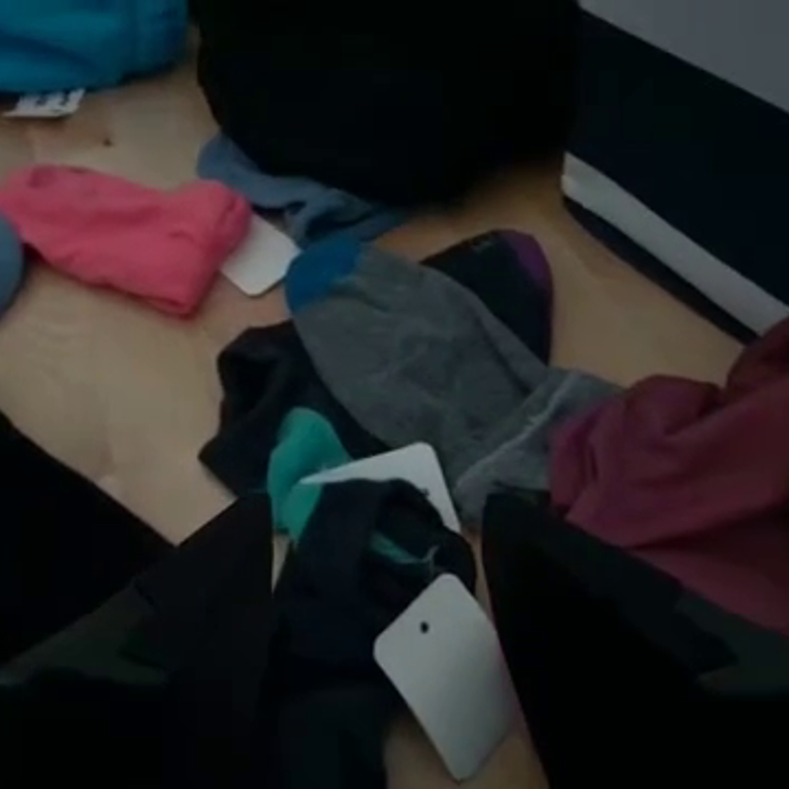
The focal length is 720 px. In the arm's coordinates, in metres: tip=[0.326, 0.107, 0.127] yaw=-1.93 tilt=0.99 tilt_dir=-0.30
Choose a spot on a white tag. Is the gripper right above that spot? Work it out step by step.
White tag: at (437, 647)
Spot straight below the gripper: (383, 697)
Error right in the picture ≈ 0.015 m
Error up in the picture ≈ 0.013 m
Picture right, in the arm's axes = (cos(yaw), sin(yaw)) = (cos(-1.93), sin(-1.93)) = (-0.352, -0.936)
Picture up, in the arm's axes = (-sin(yaw), cos(yaw)) = (0.936, -0.352)
Move = error right × picture right + error up × picture up = 0.015 × (-0.352, -0.936) + 0.013 × (0.936, -0.352) = (0.007, -0.019) m
New position = tip + move = (0.326, 0.107) + (0.007, -0.019) = (0.333, 0.088) m
Length of the move = √(0.007² + (-0.019)²) = 0.02025 m
Lined up (within 0.02 m)? 0.02025 ≥ 0.02, so no
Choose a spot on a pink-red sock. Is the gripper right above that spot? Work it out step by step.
Pink-red sock: at (139, 239)
Spot straight below the gripper: (383, 697)
Error right in the picture ≈ -0.097 m
Error up in the picture ≈ 0.193 m
Picture right, in the arm's axes = (cos(yaw), sin(yaw)) = (cos(-1.93), sin(-1.93)) = (-0.352, -0.936)
Picture up, in the arm's axes = (-sin(yaw), cos(yaw)) = (0.936, -0.352)
Move = error right × picture right + error up × picture up = -0.097 × (-0.352, -0.936) + 0.193 × (0.936, -0.352) = (0.215, 0.023) m
New position = tip + move = (0.326, 0.107) + (0.215, 0.023) = (0.541, 0.130) m
Length of the move = √(0.215² + 0.023²) = 0.216 m
Lined up (within 0.02 m)? 0.216 ≥ 0.02, so no
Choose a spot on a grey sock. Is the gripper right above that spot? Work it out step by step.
Grey sock: at (426, 369)
Spot straight below the gripper: (383, 697)
Error right in the picture ≈ 0.022 m
Error up in the picture ≈ 0.117 m
Picture right, in the arm's axes = (cos(yaw), sin(yaw)) = (cos(-1.93), sin(-1.93)) = (-0.352, -0.936)
Picture up, in the arm's axes = (-sin(yaw), cos(yaw)) = (0.936, -0.352)
Move = error right × picture right + error up × picture up = 0.022 × (-0.352, -0.936) + 0.117 × (0.936, -0.352) = (0.102, -0.062) m
New position = tip + move = (0.326, 0.107) + (0.102, -0.062) = (0.428, 0.045) m
Length of the move = √(0.102² + (-0.062)²) = 0.119 m
Lined up (within 0.02 m)? 0.119 ≥ 0.02, so no
